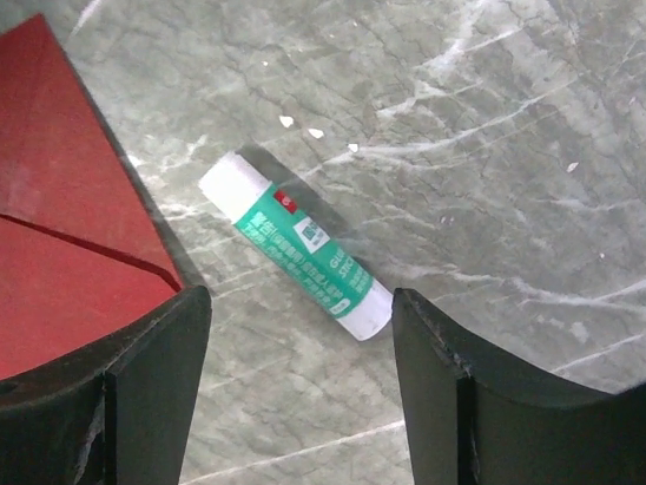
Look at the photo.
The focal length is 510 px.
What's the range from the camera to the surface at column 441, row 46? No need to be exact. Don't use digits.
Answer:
Sixteen centimetres
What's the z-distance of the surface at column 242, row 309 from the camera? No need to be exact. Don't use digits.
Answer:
Nineteen centimetres
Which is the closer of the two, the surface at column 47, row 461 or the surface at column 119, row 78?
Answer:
The surface at column 47, row 461
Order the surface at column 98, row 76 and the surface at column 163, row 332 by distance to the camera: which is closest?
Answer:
The surface at column 163, row 332
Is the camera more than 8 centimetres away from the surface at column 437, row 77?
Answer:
Yes
